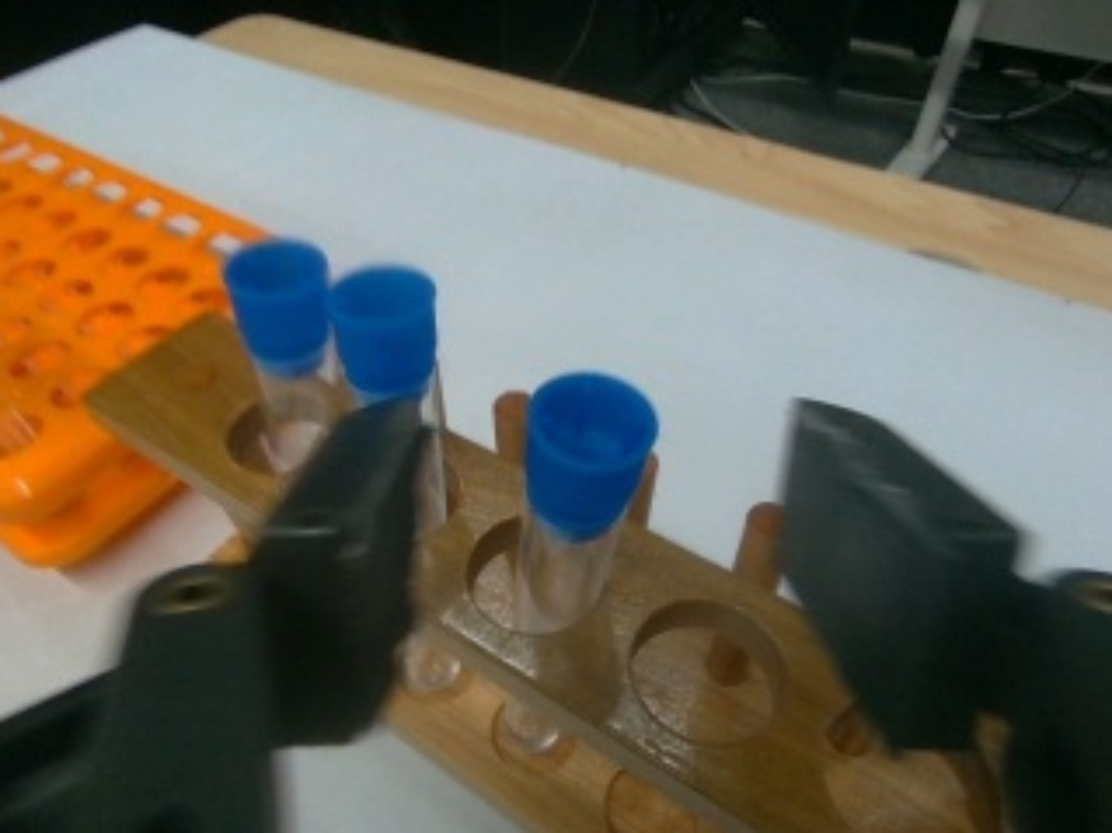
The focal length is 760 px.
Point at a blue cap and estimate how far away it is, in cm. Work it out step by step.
Location: (590, 416)
Opposite edges: (592, 374), (592, 535)
Size in the image = 535 − 374 = 161 px
Real size ≈ 2.1 cm
Depth = focal length × real size / size in the image = 760 × 2.1 / 161 = 9.9 cm
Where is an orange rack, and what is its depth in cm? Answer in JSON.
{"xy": [57, 252], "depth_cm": 26.4}
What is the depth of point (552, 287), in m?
0.314
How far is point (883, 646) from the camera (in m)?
0.070
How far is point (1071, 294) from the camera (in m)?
0.326
